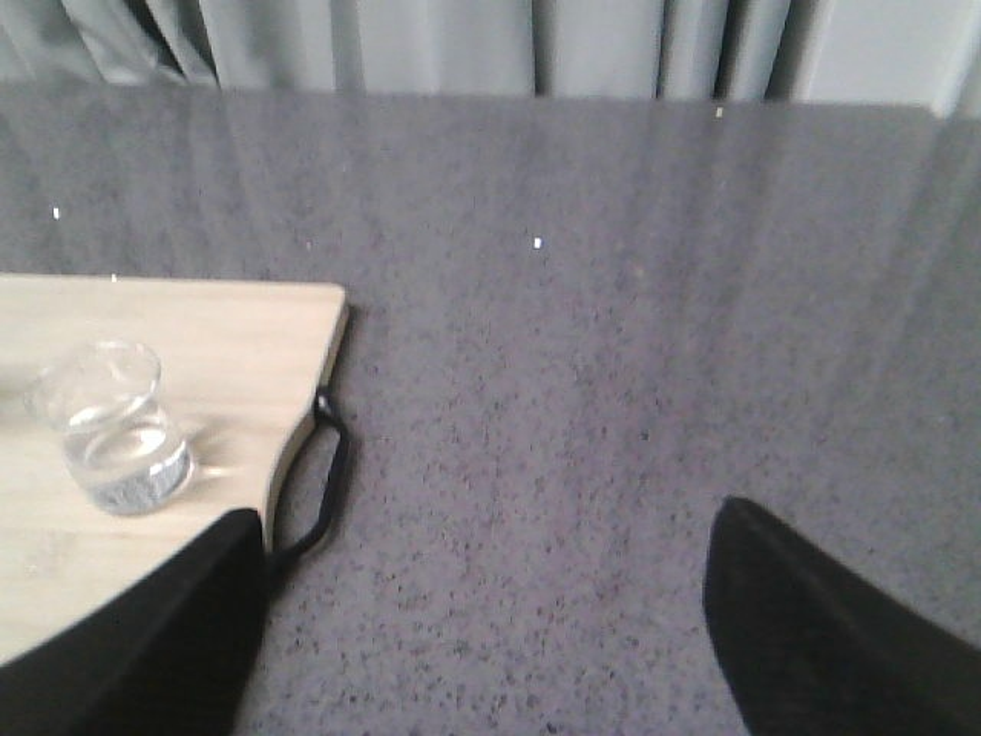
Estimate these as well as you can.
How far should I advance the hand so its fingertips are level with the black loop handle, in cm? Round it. 19 cm
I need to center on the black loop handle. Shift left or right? Left
